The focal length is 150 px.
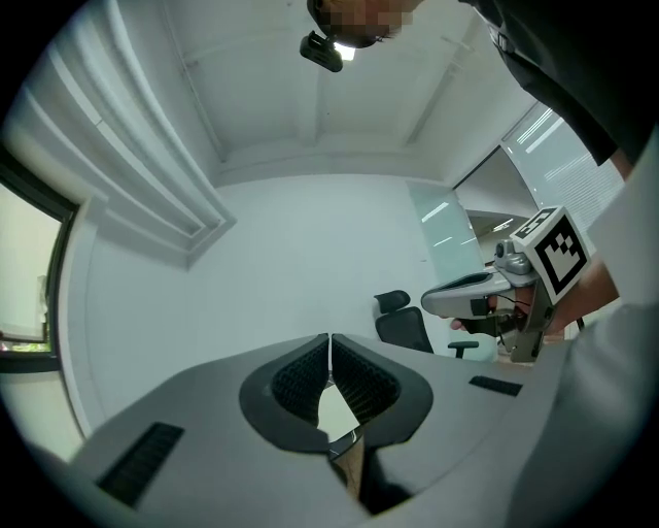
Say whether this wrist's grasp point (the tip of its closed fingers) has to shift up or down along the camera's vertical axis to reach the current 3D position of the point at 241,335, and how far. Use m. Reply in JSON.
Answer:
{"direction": "down", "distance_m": 0.578}

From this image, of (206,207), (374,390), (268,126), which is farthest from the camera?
(268,126)

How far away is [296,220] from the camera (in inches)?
58.66

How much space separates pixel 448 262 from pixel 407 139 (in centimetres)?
207.4

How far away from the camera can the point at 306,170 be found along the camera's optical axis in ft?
5.993

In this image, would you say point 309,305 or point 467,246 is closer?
point 309,305

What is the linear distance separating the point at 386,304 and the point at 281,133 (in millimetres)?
2543

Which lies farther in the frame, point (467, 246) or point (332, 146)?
point (332, 146)

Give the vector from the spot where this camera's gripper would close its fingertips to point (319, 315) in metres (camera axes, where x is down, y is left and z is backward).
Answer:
(0.399, 0.089, -1.180)

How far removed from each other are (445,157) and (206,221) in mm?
3222

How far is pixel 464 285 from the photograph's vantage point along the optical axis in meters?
0.153

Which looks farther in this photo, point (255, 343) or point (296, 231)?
point (296, 231)

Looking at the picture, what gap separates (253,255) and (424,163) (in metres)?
2.883

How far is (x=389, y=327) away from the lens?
1142 mm

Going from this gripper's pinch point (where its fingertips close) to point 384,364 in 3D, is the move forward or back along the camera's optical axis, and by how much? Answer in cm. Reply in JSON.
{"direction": "back", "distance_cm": 4.8}

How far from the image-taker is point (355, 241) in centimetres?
150.1

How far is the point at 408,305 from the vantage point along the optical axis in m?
1.398

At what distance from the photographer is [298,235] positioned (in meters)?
1.450

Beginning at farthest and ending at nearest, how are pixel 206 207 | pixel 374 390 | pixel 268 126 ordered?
pixel 268 126 > pixel 206 207 > pixel 374 390

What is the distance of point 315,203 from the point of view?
156.2 centimetres

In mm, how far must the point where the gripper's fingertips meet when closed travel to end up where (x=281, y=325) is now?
1286

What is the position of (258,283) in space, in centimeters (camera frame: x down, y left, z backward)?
(18.3, 62.0, -129.6)

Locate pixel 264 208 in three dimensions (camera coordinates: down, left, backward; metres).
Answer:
(-0.553, 0.671, -1.486)

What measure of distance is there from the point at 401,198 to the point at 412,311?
131.6 centimetres

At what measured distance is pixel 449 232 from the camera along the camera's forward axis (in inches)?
66.67

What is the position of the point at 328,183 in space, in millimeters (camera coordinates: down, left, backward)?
(-905, 2, -1654)

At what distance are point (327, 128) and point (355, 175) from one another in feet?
3.342
